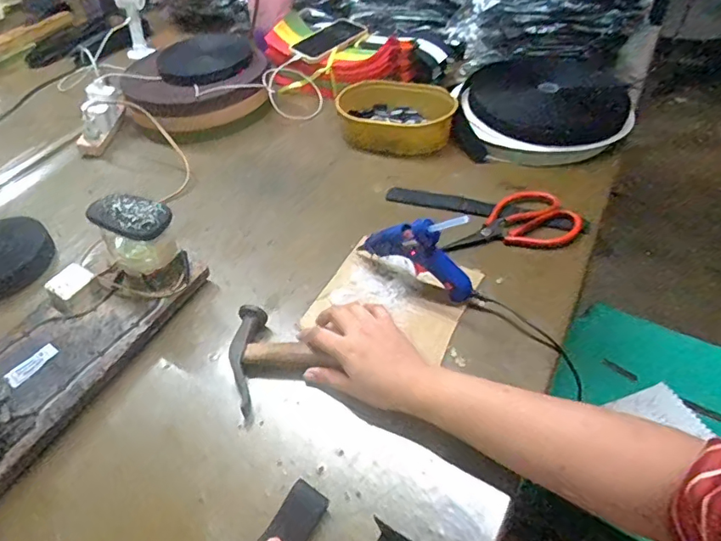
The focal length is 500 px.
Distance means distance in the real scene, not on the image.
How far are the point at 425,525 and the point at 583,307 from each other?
62.1 centimetres

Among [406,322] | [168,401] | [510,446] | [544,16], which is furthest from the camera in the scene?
[544,16]

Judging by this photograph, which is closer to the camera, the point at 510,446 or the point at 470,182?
the point at 510,446

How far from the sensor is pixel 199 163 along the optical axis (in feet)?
2.607

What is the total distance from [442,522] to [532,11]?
76.4 centimetres

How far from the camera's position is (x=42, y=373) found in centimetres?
48.9

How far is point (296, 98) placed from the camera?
956 mm

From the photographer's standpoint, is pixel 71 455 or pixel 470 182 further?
pixel 470 182

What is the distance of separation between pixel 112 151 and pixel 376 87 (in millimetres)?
479

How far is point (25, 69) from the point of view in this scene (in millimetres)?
1079

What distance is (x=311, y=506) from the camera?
1.423 feet

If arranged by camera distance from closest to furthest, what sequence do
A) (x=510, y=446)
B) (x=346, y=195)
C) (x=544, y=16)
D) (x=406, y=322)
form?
(x=510, y=446)
(x=406, y=322)
(x=346, y=195)
(x=544, y=16)

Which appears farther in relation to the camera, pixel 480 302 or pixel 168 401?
pixel 480 302

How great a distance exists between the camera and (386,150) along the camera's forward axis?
801 millimetres

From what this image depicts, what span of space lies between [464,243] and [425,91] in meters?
0.299

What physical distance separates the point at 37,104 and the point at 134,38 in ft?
0.889

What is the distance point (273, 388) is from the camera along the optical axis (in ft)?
1.686

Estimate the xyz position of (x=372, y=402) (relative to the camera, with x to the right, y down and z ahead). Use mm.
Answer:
(9, 128, 497)

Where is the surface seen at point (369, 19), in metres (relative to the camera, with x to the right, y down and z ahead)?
(0.014, -0.505, 1.018)

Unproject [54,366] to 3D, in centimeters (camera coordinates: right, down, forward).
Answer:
(-32.6, 10.3, 49.5)

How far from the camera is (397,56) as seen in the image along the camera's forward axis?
86.4 centimetres

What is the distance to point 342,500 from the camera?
0.447 m

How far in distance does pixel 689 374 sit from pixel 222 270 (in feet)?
2.440
